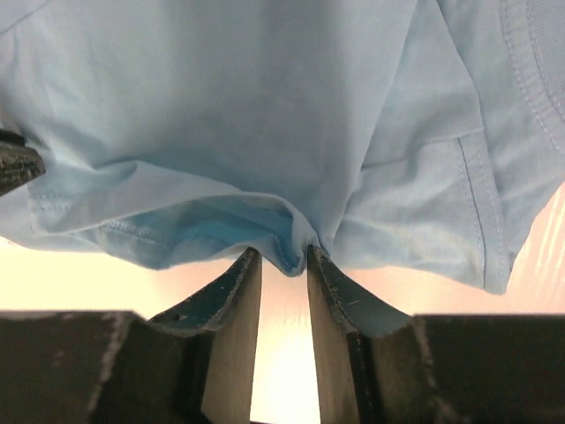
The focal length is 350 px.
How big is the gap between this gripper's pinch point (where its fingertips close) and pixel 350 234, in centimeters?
3.3

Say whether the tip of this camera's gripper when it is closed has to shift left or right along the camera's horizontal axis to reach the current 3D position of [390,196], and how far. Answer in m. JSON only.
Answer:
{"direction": "right", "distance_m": 0.045}

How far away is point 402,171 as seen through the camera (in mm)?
144

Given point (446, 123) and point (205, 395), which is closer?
point (205, 395)

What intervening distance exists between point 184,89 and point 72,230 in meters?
0.09

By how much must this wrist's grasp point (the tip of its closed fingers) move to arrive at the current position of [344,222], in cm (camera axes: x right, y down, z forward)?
(2.8, -1.1, 0.7)

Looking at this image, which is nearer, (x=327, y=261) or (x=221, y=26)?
(x=327, y=261)

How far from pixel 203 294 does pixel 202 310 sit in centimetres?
1.3

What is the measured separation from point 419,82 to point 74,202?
0.576 feet

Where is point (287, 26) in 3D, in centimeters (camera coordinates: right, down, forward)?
(0.1, -7.4, 14.1)

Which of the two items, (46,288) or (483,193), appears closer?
(483,193)

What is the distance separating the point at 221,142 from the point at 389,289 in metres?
0.12

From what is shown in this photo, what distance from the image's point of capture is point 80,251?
20.0 cm

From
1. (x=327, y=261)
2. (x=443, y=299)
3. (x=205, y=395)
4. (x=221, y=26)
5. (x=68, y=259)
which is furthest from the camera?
(x=68, y=259)

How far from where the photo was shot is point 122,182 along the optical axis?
0.17 m

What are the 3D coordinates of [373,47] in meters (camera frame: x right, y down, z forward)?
(0.035, -0.064, 0.137)

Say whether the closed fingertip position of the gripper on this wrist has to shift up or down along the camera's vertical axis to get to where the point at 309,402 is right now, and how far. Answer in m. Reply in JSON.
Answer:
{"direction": "down", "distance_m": 0.107}

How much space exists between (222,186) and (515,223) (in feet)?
0.43

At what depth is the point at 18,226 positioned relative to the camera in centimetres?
19.4

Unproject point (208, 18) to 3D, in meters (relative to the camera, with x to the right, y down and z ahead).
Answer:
(-0.032, -0.080, 0.146)

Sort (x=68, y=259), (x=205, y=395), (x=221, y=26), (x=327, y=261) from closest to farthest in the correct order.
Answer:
(x=205, y=395) → (x=327, y=261) → (x=221, y=26) → (x=68, y=259)

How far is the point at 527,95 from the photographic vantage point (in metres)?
0.13

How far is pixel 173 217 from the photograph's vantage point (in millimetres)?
177

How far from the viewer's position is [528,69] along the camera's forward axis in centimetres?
12.9

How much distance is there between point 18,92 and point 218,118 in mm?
97

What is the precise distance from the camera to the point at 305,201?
0.516ft

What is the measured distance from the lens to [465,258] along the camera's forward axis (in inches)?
5.93
